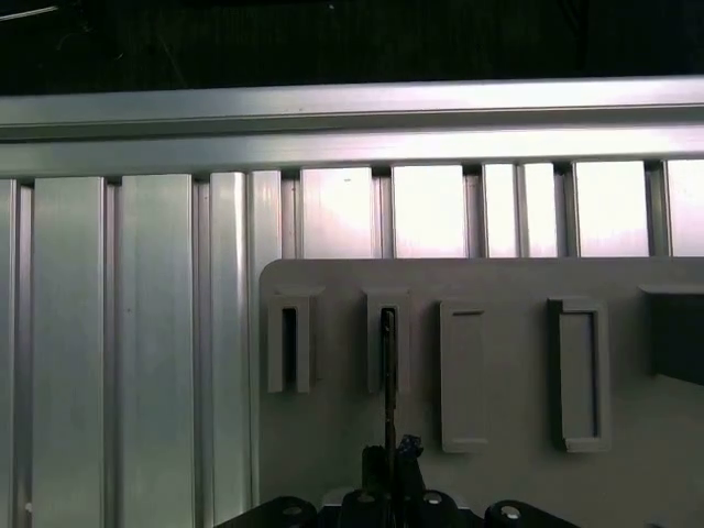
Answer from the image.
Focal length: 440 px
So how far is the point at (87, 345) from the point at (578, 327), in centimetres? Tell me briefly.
The estimated distance from the point at (578, 327) to the point at (87, 345) is 20.5 cm.
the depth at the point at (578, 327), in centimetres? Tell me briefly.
The range from the camera to the point at (578, 327) is 17.1 cm.
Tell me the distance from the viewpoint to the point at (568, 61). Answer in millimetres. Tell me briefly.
Measured from the camera, the point at (568, 61) is 996 mm away.
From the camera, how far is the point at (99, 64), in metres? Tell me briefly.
The point at (99, 64) appears at a camera distance of 1.004 m.
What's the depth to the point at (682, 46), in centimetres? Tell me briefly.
The camera sees the point at (682, 46) at a depth of 100.7 cm.
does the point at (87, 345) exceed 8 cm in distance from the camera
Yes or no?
yes
